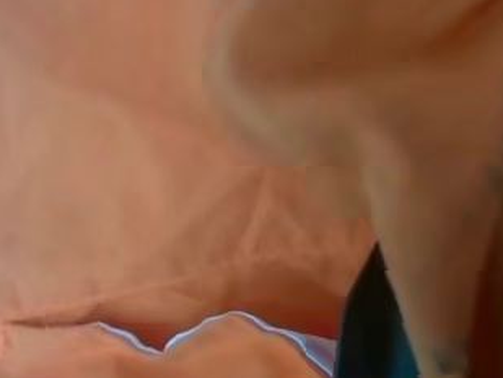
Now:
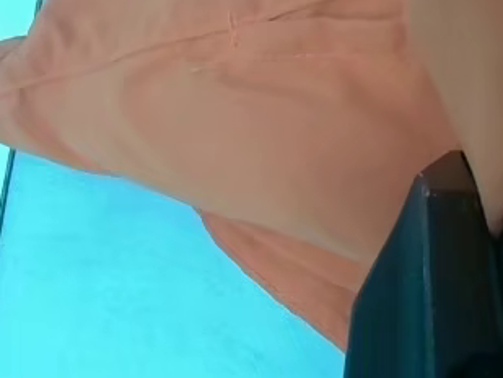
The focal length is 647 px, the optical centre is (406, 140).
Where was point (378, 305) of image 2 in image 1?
on the gripper
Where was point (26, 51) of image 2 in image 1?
out of view
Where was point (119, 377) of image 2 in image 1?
out of view
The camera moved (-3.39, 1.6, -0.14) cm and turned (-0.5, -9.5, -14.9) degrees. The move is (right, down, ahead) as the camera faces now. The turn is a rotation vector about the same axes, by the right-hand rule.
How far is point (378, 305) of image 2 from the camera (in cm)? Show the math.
Match in image 1: it moves with the camera, so can't triangulate
Estimated depth ≈ 6.9 cm
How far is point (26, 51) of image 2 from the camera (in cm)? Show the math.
Match in image 1: out of view, so can't triangulate
Estimated depth ≈ 19.7 cm
